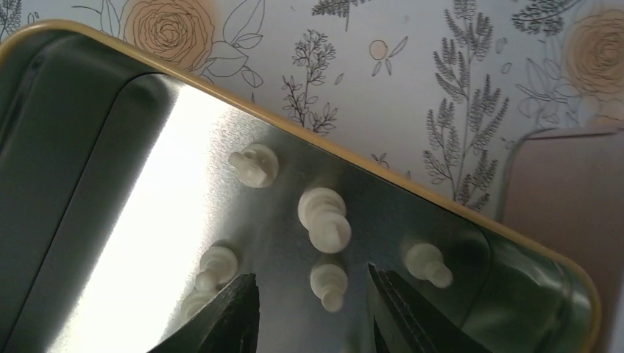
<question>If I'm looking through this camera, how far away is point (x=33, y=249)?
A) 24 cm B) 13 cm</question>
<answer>B</answer>
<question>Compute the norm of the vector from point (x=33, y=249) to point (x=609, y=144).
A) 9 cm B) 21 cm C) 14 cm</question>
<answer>B</answer>
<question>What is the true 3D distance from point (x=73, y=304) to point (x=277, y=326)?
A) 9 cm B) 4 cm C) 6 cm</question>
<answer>A</answer>
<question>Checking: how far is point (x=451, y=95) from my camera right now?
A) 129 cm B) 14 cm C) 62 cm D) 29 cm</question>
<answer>B</answer>
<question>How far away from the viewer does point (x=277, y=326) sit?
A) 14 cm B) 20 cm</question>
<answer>A</answer>
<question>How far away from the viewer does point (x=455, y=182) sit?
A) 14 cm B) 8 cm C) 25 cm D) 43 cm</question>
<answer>A</answer>
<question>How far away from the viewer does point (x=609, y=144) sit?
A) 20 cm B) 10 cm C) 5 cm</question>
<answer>B</answer>
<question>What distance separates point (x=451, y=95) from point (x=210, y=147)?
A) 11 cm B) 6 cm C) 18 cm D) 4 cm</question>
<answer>A</answer>
